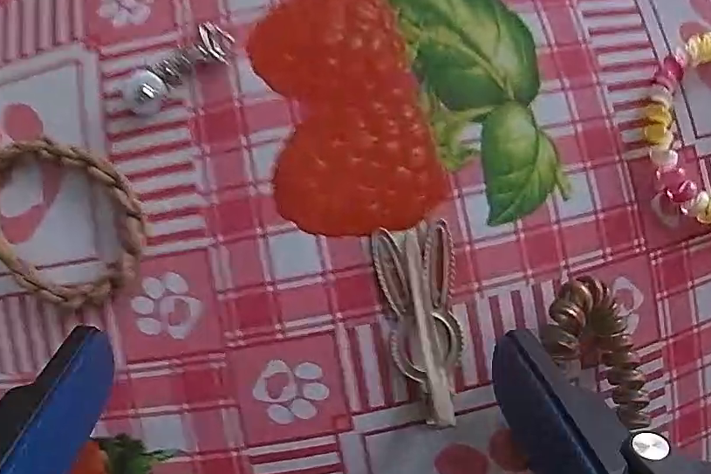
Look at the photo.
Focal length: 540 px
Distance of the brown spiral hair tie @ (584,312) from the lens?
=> 12.8 cm.
